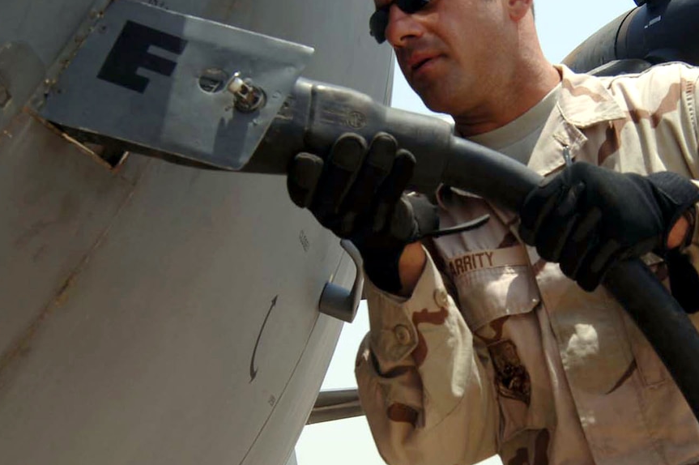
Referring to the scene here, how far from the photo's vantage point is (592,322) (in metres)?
1.55

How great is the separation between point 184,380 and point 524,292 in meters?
0.49

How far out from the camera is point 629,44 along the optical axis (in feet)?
17.2

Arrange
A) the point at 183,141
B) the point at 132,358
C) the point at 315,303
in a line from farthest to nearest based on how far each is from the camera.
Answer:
the point at 315,303 → the point at 132,358 → the point at 183,141

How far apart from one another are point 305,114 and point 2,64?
295mm

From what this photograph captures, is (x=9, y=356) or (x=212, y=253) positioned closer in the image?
(x=9, y=356)

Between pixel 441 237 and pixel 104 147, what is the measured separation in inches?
21.4

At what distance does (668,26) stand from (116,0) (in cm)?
409

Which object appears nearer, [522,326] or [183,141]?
[183,141]

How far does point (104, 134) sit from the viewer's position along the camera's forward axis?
4.13 ft

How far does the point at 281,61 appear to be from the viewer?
1.27m

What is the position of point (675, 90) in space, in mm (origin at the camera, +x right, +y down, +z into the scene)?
(466, -204, 1685)

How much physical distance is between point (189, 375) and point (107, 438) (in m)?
0.17

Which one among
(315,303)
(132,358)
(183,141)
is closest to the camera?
(183,141)

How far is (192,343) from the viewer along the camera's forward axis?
168cm

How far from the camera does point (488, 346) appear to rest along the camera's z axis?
1658 mm

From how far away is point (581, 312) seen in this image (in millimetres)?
1566

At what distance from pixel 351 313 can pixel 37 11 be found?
42.4 inches

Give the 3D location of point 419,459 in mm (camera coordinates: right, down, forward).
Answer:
(98, 319, 1661)

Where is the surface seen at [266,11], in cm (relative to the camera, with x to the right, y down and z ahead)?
(-10, -28, 157)

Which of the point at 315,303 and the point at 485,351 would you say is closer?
the point at 485,351

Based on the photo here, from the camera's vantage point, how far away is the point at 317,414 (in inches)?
260

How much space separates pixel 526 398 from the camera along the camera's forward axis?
163cm
